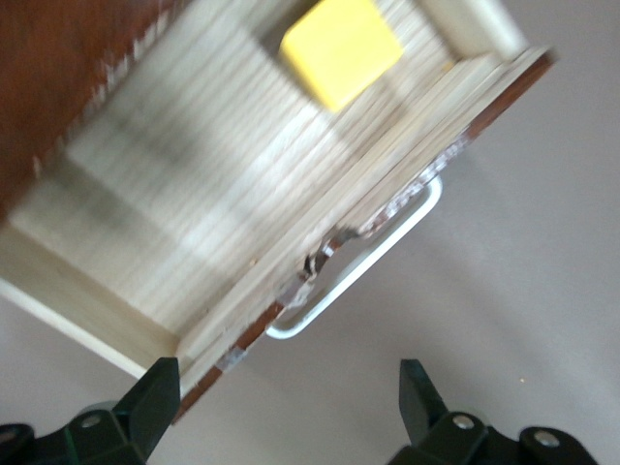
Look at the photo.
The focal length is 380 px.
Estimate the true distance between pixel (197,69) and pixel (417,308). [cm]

roughly 34.6 cm

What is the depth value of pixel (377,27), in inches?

roughly 7.9 in

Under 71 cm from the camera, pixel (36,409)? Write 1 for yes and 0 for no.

1

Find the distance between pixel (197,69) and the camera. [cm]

roughly 24.2 cm

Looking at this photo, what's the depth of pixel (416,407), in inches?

roughly 5.0 in

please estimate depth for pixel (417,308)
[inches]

roughly 17.6 in

